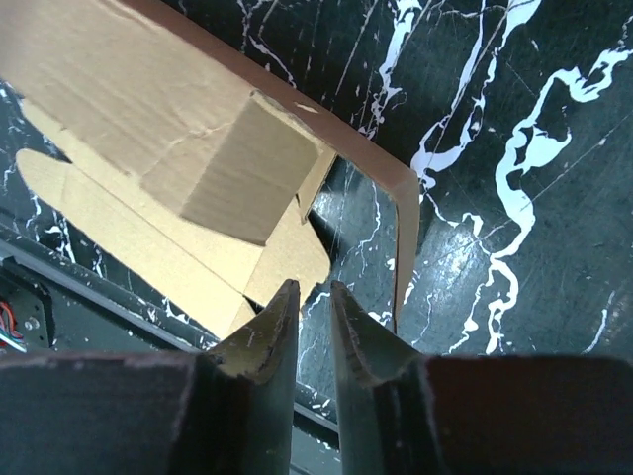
In terms of depth, which comes first from the camera: the point at <28, 38> or the point at <402, 140>? point at <28, 38>
Is the point at <346, 105> at less than 30cm from the camera? Yes or no? yes
how far away is the point at <189, 216> from the camera in this shot
Report lengths in centimetres. 13.1
Tell me the distance from the viewpoint to the point at <570, 239>. Report lengths in centimetres. 17.9
Give the depth of the point at <212, 193> relative to the camera. Report lengths in centimetres. 13.2
Determine the distance from the point at <189, 216> to the point at <28, 38>. Report lengths in centimetres. 9.2
What depth does the camera see the point at <117, 47> at in centimetres? 13.2
Any idea how far the point at <212, 193> is from the point at <570, 239> in centimetres? 16.1
